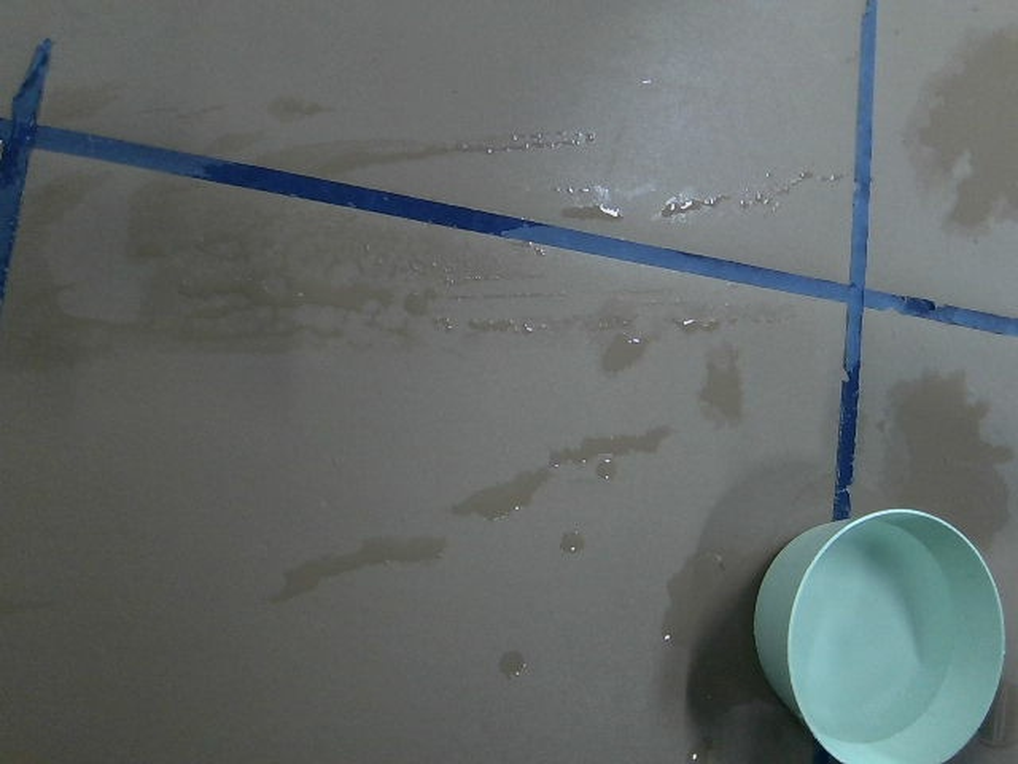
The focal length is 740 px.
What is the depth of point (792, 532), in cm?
37.4
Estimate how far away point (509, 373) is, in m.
0.340
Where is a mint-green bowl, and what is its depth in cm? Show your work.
Position in the image: (878, 627)
Edges: (756, 636), (1004, 636)
Size in pixels = 1004 - 756 = 248 px
True size ≈ 12.0 cm
Distance = focal length · true size / size in pixels = 740 · 12.0 / 248 = 35.8 cm
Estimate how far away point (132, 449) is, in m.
0.296
